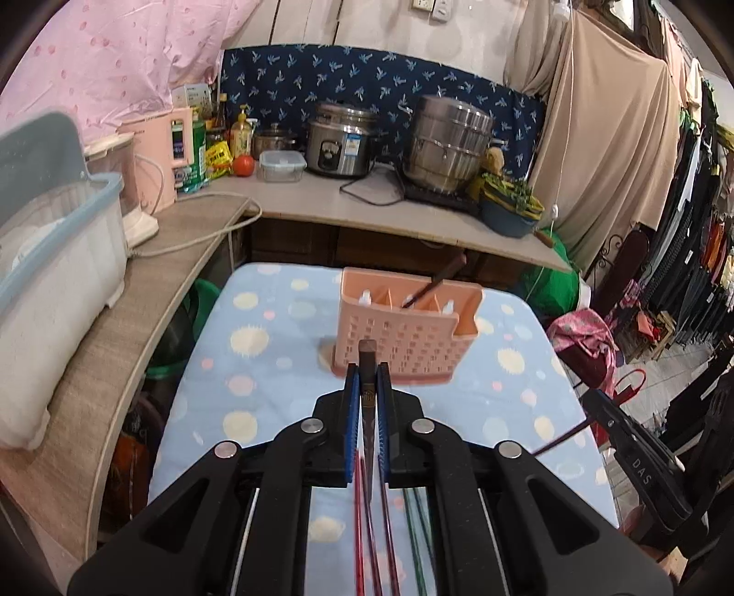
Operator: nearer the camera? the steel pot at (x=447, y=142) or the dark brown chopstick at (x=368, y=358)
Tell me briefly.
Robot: Pretty sure it's the dark brown chopstick.
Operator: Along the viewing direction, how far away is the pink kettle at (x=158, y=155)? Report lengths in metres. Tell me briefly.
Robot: The pink kettle at (x=158, y=155) sits about 0.454 m away.
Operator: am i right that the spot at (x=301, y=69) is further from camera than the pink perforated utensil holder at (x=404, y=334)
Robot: yep
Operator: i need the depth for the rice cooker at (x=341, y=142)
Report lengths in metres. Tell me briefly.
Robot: About 0.822 m.
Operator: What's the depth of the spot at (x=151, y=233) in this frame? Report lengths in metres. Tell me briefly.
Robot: The depth is 0.438 m.
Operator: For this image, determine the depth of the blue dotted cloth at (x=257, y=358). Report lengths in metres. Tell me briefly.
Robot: Close to 0.389 m.
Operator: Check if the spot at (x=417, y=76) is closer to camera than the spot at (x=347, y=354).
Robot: nope
